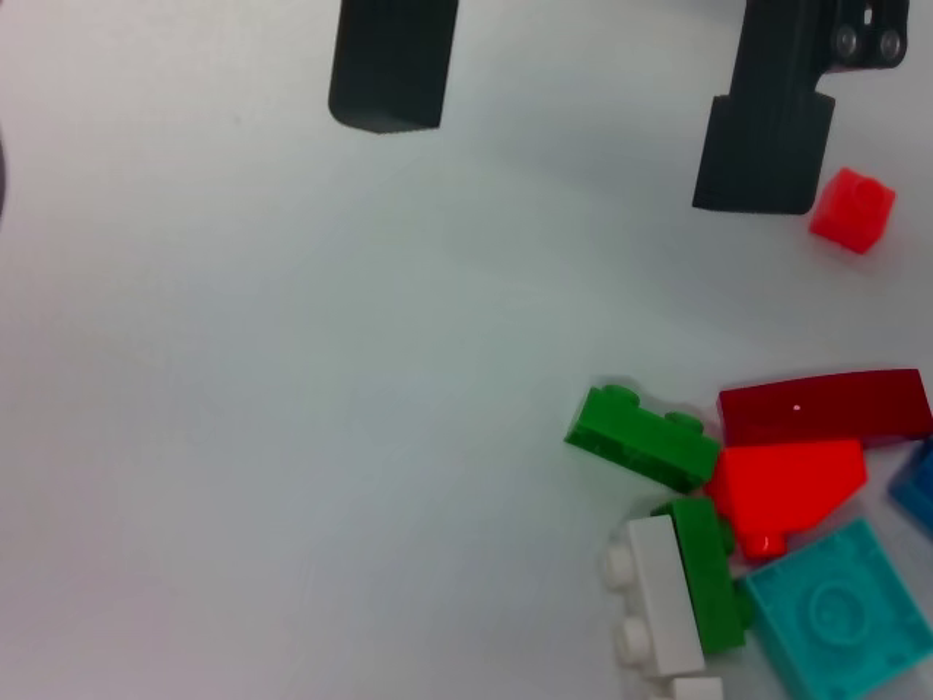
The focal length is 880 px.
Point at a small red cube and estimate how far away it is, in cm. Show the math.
Location: (850, 210)
Opposite edges: (838, 246), (868, 178)
Apparent size = sqrt((868 - 838)^2 + (246 - 178)^2) = 74 px
Actual size: about 1.8 cm
Depth = focal length * actual size / apparent size = 880 * 1.8 / 74 = 21.4 cm
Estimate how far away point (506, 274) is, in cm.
22.0
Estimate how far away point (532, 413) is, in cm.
20.8
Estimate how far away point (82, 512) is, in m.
0.19
